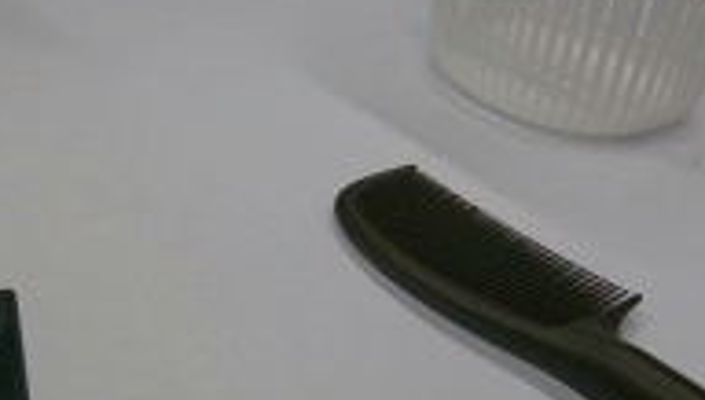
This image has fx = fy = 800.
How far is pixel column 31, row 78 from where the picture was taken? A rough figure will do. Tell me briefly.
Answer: Estimated at 0.36m.
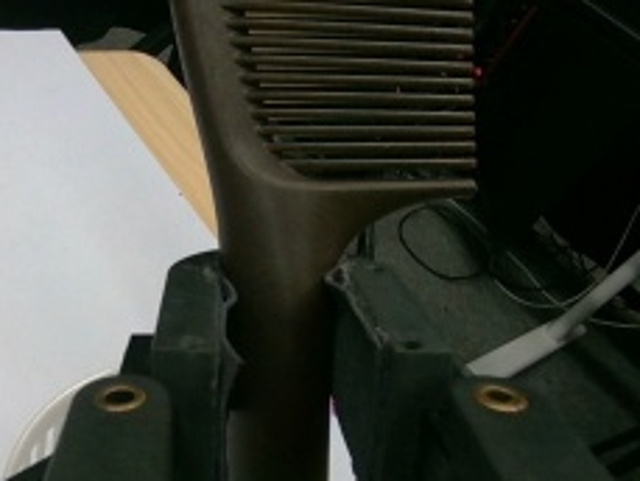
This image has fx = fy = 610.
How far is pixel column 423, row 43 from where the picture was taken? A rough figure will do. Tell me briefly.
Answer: Estimated at 0.08m.
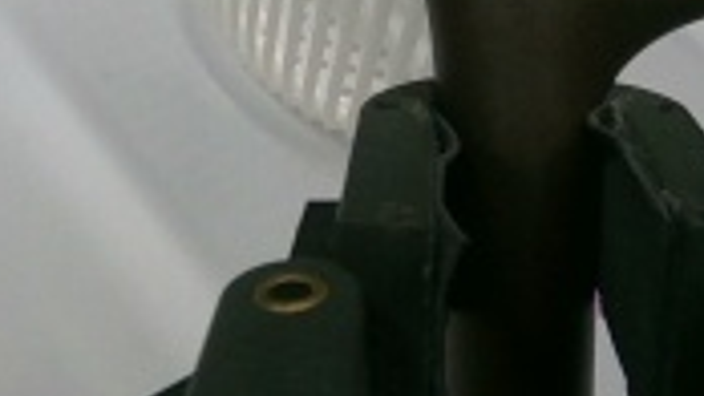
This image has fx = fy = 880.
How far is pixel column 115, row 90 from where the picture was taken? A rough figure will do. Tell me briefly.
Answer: Estimated at 0.24m.
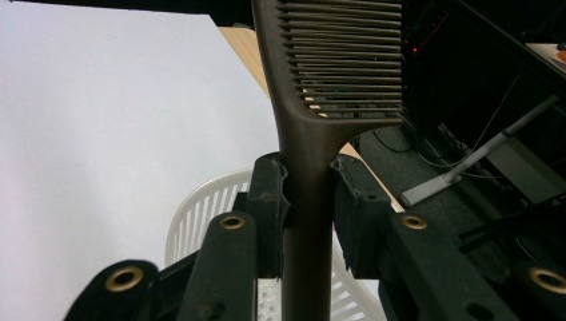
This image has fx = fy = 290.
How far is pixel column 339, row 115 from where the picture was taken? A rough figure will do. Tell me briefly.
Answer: Estimated at 0.08m.
